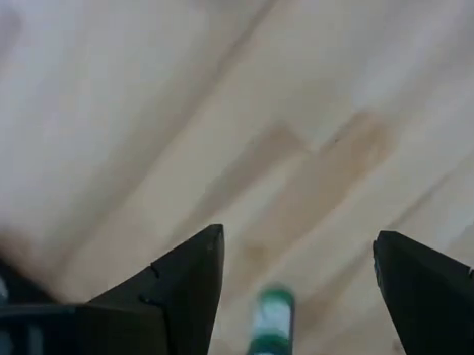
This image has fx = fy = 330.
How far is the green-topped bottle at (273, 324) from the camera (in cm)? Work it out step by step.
Physical span ≈ 3.3 cm
Edge pixels: (253, 324), (294, 325)
Span in pixels = sqrt((294 - 253)^2 + (325 - 324)^2) = 41 px
Depth = focal length * physical span / span in pixels = 330 * 3.3 / 41 = 26.6 cm
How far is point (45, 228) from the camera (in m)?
0.303
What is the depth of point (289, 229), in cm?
28.3
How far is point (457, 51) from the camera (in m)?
0.235
